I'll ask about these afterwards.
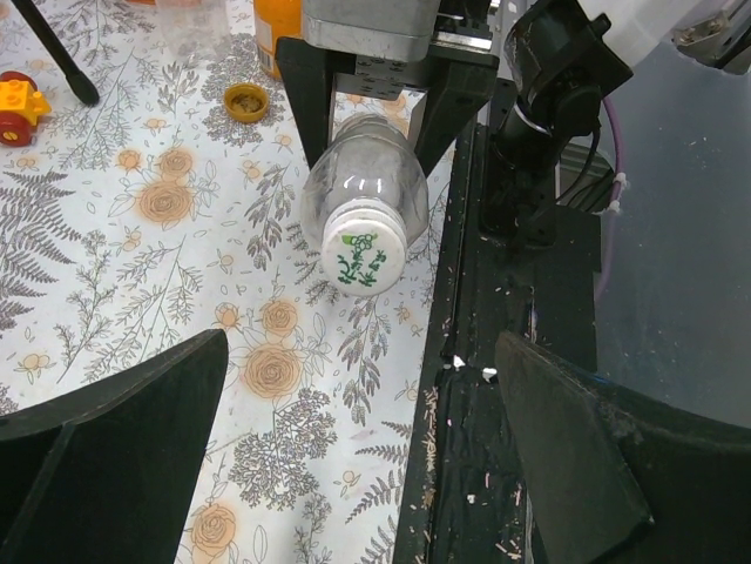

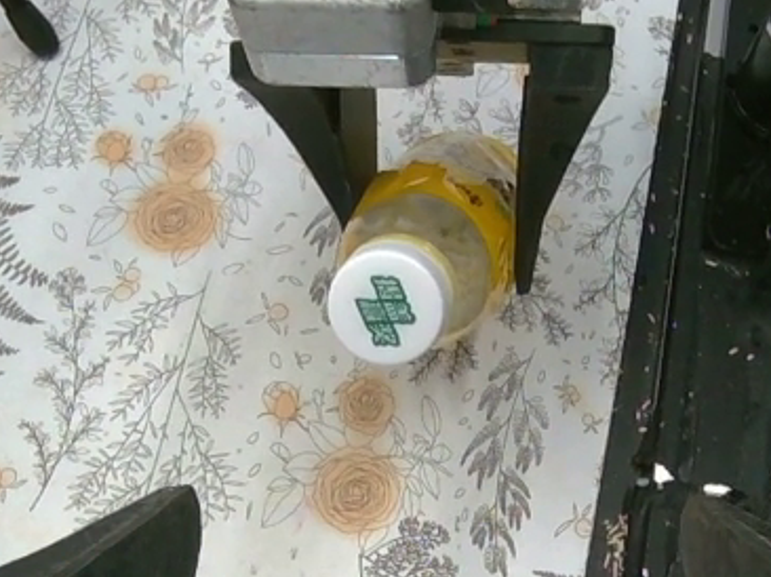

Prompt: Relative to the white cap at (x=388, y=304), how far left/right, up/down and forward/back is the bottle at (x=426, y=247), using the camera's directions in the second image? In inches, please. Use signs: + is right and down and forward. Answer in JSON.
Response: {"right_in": 0.4, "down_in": -0.6, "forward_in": 0.0}

